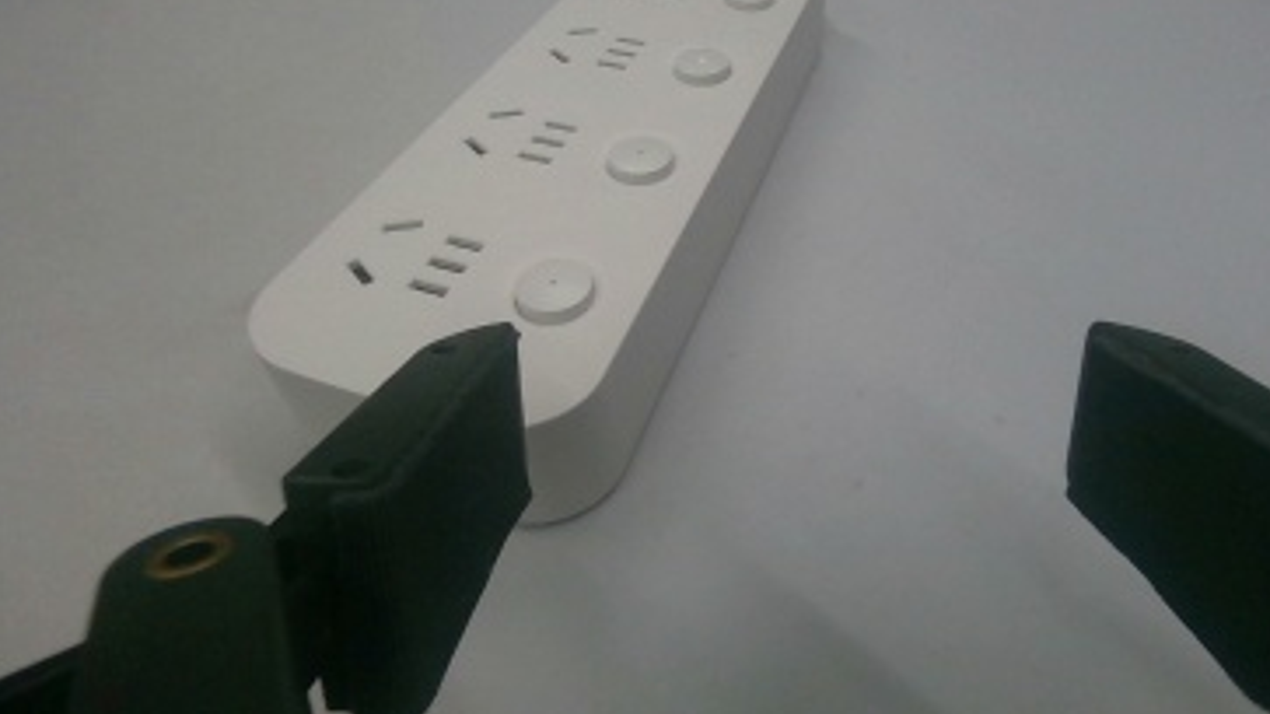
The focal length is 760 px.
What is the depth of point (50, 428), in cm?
15.2
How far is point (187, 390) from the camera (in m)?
0.16
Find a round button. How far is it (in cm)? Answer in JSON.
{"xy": [558, 285], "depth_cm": 13.9}
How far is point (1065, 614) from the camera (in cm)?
13.5
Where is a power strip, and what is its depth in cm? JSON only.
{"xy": [547, 222], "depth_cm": 15.3}
